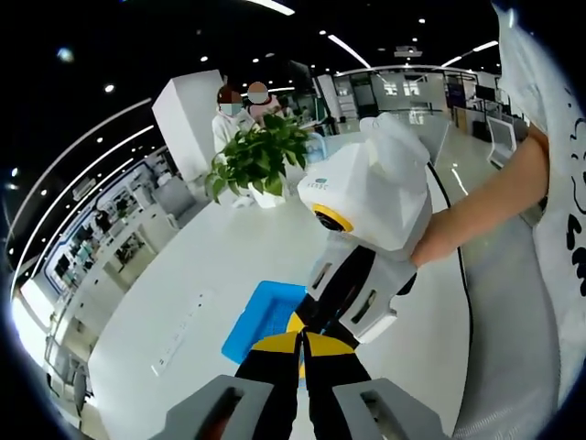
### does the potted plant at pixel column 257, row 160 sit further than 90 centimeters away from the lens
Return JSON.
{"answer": false}

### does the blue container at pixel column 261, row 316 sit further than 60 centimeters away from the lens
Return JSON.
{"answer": false}

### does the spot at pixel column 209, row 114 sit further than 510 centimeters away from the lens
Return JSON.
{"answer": false}

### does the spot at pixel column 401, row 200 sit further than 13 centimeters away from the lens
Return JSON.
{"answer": false}

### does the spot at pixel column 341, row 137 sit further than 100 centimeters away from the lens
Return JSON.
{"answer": true}

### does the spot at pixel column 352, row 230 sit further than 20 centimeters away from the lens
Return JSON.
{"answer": false}

